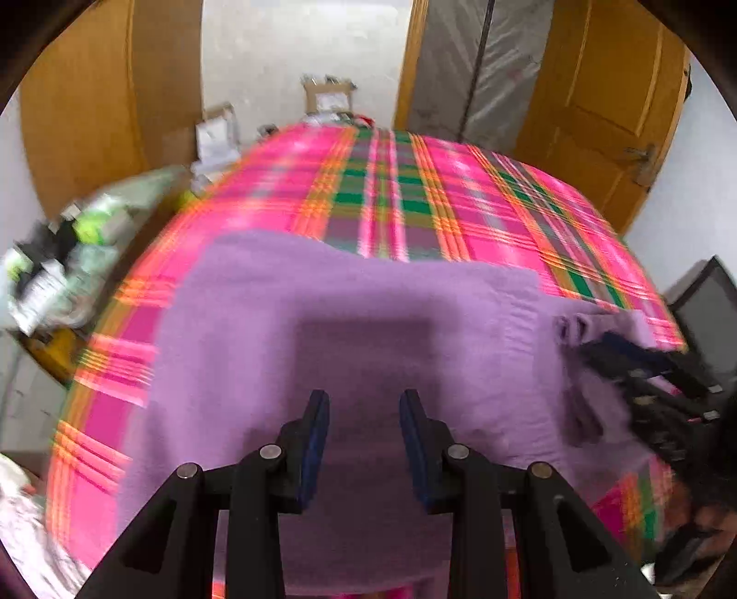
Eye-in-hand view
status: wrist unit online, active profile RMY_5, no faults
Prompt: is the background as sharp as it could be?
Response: No, it's soft and blurry

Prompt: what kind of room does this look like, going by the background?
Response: Indoor room with wooden doors and white walls

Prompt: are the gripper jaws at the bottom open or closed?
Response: Open, with a gap between them

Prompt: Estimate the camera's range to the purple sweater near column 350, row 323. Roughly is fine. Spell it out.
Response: One hundred fifty millimetres.

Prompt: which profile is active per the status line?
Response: RMY_5

